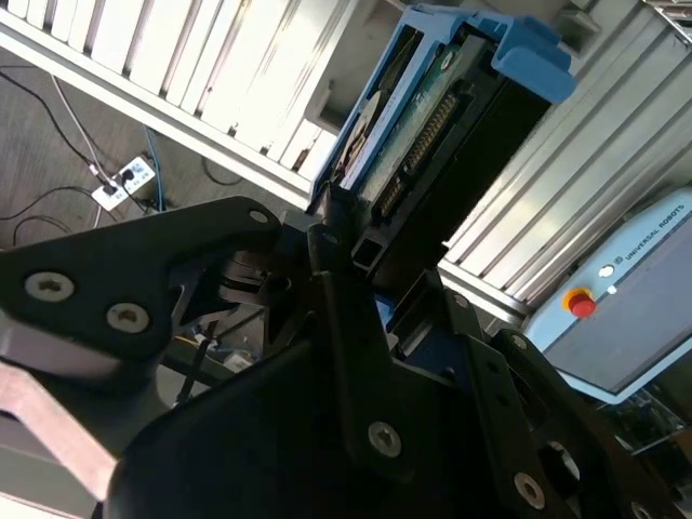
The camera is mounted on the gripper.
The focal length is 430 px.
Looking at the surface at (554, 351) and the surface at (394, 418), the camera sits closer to the surface at (394, 418).
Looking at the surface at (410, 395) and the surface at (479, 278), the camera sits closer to the surface at (410, 395).
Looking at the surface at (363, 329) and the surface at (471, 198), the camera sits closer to the surface at (363, 329).
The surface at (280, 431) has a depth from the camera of 6.6 cm.
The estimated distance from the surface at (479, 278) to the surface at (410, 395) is 51.7 cm.
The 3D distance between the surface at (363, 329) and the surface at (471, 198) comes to 5.6 cm.
